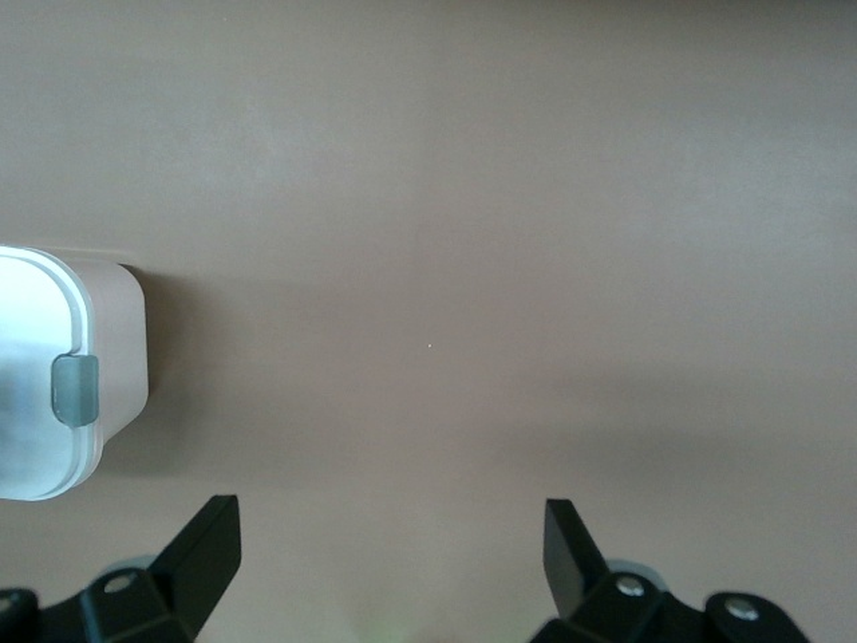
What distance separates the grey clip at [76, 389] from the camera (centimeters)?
Estimated at 46.0 centimeters.
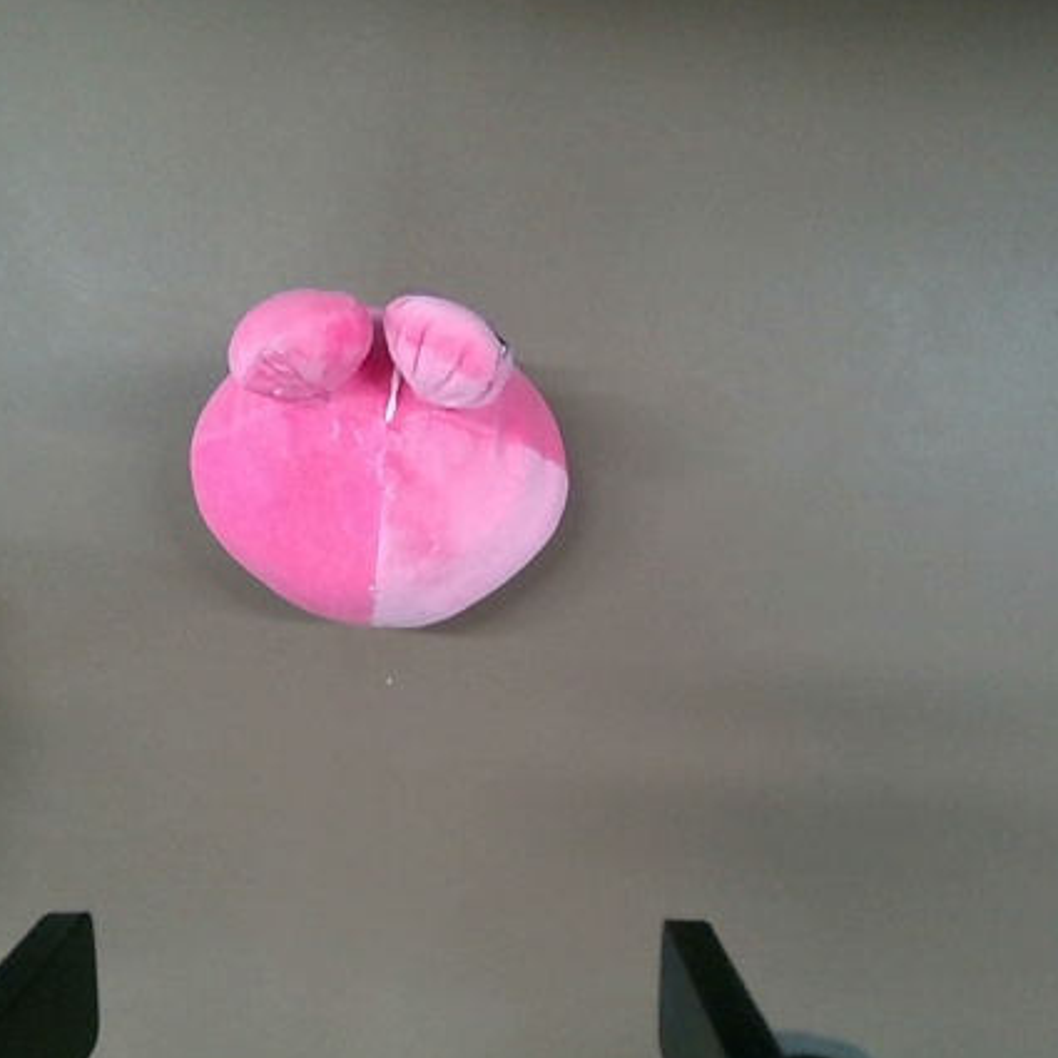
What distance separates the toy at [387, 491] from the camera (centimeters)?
Estimated at 41.7 centimeters.
